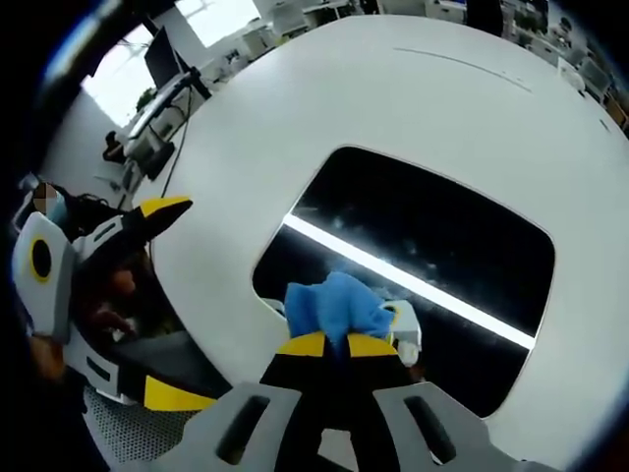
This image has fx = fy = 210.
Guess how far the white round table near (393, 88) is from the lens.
218 millimeters
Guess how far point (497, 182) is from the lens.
139 millimeters
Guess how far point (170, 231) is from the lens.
240 millimeters
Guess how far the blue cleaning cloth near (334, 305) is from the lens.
109 millimeters
